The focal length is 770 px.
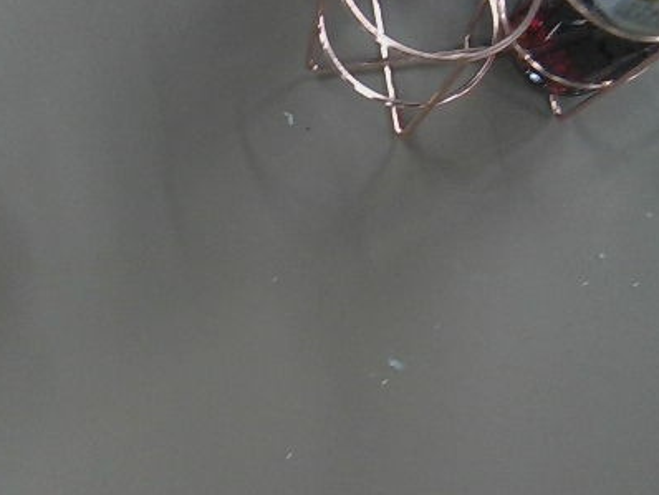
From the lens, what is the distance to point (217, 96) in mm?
396

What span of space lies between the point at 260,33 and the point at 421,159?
4.20 inches

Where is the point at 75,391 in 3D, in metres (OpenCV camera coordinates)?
(-0.123, 0.070, 0.369)

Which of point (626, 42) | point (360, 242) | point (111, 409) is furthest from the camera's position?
point (360, 242)

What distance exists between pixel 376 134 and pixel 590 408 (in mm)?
178

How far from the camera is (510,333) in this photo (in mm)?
398

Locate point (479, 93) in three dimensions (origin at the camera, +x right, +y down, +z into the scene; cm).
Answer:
(8.0, -8.2, 41.4)

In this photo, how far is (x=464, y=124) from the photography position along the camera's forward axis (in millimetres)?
410

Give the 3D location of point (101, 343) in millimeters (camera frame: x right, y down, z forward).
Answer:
(-112, 47, 373)

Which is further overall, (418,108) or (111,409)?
(418,108)

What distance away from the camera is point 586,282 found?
40.7 cm

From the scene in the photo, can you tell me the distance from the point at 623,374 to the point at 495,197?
4.41 inches

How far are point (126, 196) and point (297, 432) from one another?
5.73 inches

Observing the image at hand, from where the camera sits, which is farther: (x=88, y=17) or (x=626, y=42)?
(x=88, y=17)

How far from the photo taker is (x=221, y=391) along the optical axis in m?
0.38

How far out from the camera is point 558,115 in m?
0.42

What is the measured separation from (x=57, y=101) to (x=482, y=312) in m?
0.24

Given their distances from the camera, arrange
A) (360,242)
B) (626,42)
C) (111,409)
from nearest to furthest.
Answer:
(626,42), (111,409), (360,242)

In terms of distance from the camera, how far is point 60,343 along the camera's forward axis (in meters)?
0.37

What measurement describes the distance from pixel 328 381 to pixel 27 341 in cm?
14.9

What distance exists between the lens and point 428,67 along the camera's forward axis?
1.351 feet

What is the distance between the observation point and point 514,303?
0.40 m
